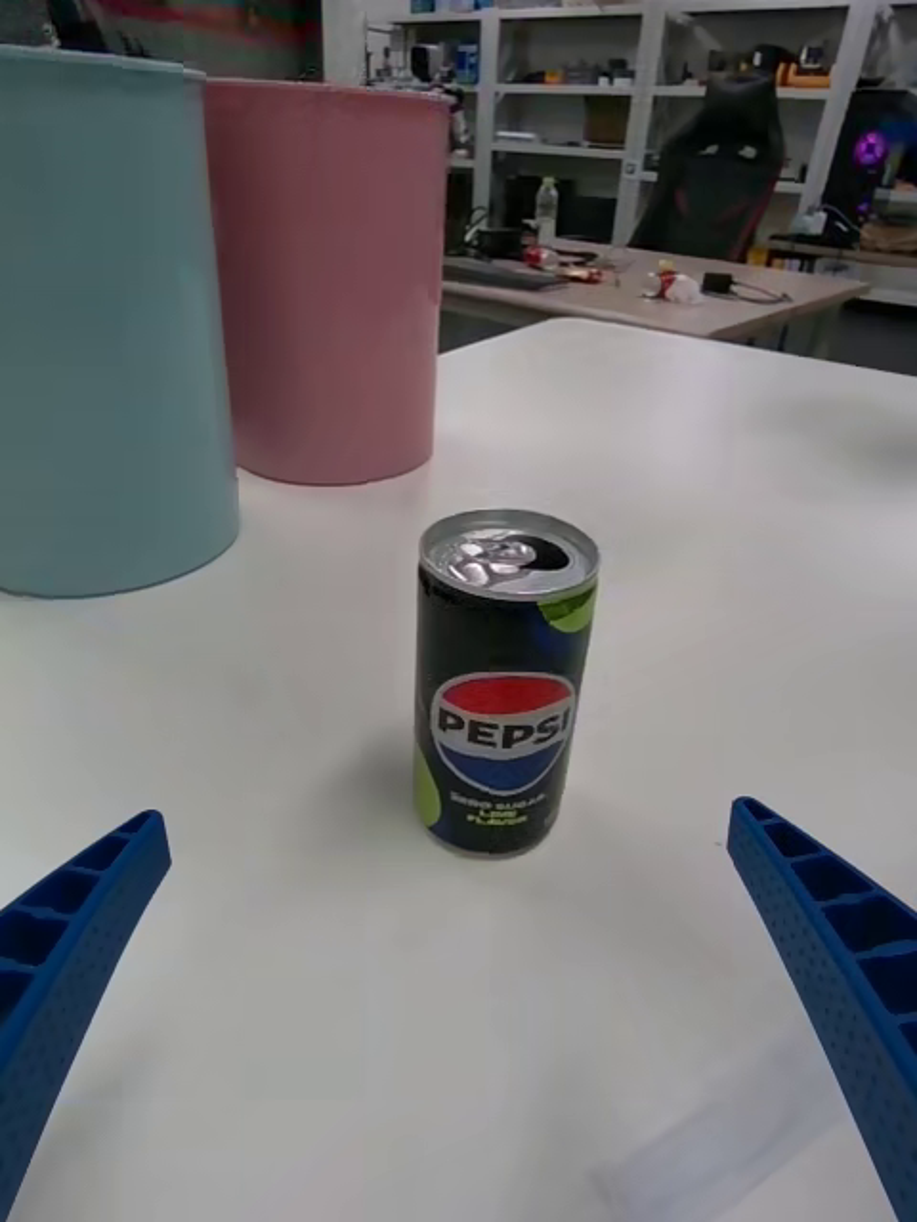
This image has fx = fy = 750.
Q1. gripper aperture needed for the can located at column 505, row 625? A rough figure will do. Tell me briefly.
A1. It's about 5 cm across.

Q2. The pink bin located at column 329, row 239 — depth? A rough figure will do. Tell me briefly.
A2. 42 cm or so.

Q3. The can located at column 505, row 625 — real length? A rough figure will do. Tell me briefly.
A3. 11 cm, roughly.

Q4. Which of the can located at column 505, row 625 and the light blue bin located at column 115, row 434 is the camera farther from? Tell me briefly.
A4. It would be the light blue bin.

